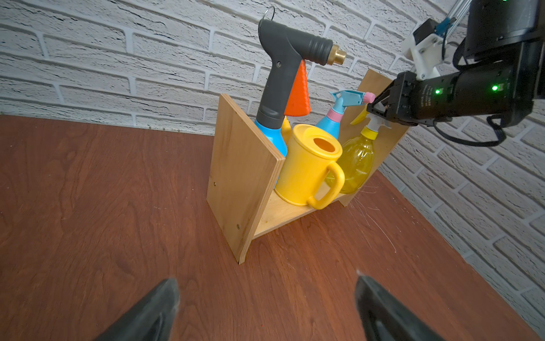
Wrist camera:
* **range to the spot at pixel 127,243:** 305 mm.
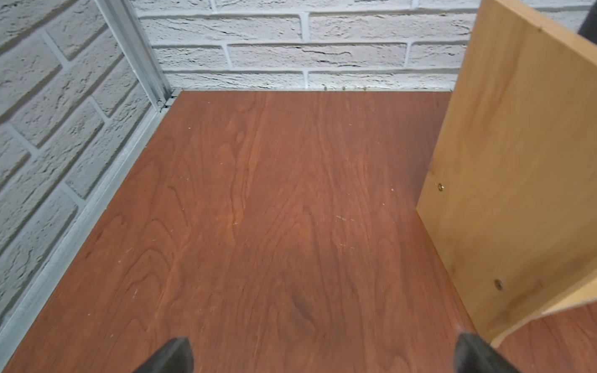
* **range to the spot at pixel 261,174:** 401 mm.
